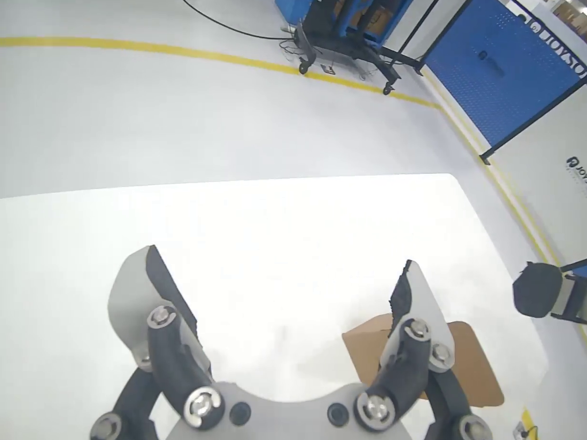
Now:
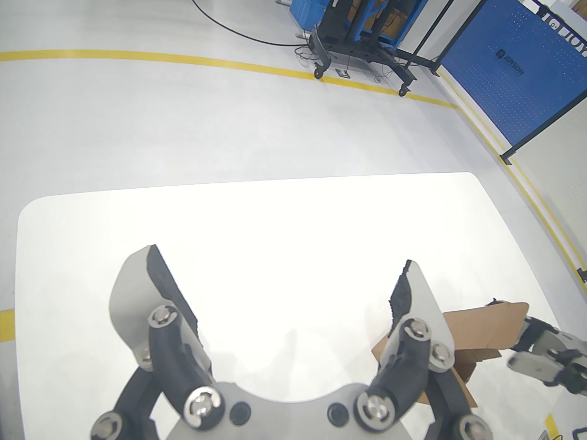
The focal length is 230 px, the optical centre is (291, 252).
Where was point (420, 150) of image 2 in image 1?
[402, 149]
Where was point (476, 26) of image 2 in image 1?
[459, 27]
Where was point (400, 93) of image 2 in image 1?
[385, 91]
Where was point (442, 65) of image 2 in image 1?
[426, 65]
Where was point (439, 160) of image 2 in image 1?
[421, 159]
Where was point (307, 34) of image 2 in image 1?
[292, 27]
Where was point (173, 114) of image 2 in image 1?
[151, 105]
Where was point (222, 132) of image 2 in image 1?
[203, 126]
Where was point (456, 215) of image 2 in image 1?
[434, 217]
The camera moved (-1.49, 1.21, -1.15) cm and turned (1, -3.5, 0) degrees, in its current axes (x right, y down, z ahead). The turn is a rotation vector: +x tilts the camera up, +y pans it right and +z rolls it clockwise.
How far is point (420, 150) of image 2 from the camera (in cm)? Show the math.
In image 1: (402, 149)
Lens distortion: small
With the camera's turn undone = (402, 149) rotated by (-1, 3.5, 0) degrees = (419, 151)
Disparity in x = 419 − 420 = -1 px, too small to triangulate
Estimated depth ≈ 186.6 cm
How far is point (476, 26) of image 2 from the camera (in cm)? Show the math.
In image 1: (459, 27)
Lens distortion: too large to triangulate
Estimated depth ≈ 234.7 cm
